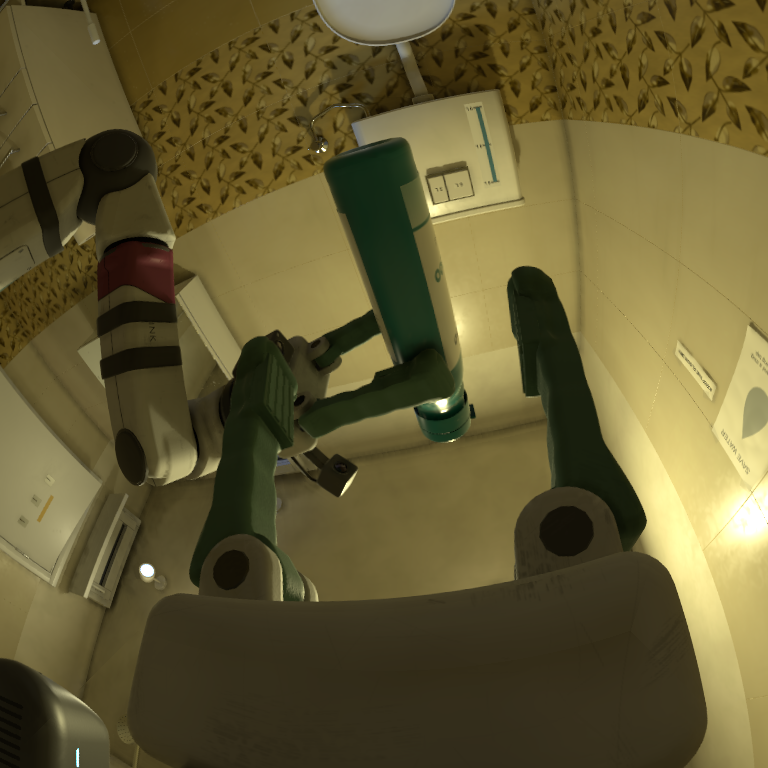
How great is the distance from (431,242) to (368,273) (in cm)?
3.4

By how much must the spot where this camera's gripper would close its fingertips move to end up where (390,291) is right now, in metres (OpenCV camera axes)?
(0.000, -0.025, 0.037)

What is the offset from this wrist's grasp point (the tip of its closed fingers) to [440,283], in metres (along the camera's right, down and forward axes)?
(0.025, -0.032, 0.044)

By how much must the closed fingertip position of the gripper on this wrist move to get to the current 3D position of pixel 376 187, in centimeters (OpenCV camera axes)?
(-0.7, -6.4, 0.4)

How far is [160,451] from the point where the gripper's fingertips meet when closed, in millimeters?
194

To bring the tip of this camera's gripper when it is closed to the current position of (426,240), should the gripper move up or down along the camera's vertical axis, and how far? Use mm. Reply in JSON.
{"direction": "up", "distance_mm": 48}

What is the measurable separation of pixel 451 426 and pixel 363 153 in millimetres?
187

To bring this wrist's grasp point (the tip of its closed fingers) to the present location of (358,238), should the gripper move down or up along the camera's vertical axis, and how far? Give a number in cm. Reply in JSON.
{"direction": "up", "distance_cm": 4.7}

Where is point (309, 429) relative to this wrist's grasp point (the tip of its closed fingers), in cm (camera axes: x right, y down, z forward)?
(-4.9, 4.6, 8.3)

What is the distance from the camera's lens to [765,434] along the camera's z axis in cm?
38.2

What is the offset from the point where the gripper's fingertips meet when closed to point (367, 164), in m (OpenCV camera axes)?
(-0.010, -0.071, -0.003)

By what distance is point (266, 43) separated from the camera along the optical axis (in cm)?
70.3

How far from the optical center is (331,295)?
1275 mm

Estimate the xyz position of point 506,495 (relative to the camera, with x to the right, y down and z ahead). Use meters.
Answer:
(0.515, 0.469, 1.429)

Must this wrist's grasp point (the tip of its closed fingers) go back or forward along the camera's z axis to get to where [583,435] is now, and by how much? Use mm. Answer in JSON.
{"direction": "back", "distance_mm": 68}

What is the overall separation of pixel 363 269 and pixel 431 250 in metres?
0.03

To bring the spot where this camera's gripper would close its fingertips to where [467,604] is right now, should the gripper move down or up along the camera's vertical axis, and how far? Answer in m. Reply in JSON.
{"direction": "down", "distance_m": 0.046}

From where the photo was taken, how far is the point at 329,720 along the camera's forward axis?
0.03m

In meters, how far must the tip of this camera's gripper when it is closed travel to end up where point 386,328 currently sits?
0.06

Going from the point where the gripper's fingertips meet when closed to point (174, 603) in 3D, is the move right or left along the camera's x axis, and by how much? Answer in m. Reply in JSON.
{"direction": "left", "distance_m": 0.040}
